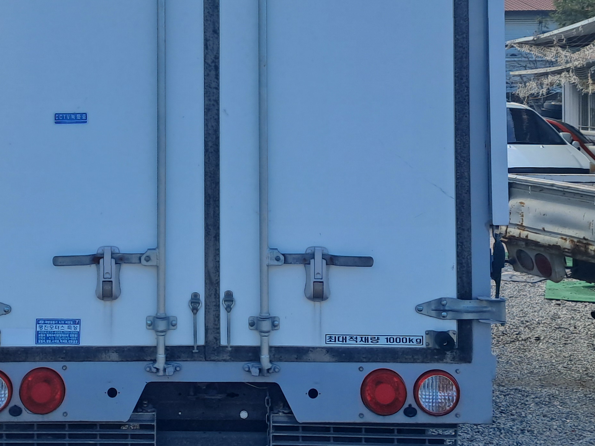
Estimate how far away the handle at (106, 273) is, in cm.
310.7
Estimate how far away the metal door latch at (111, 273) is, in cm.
310.7
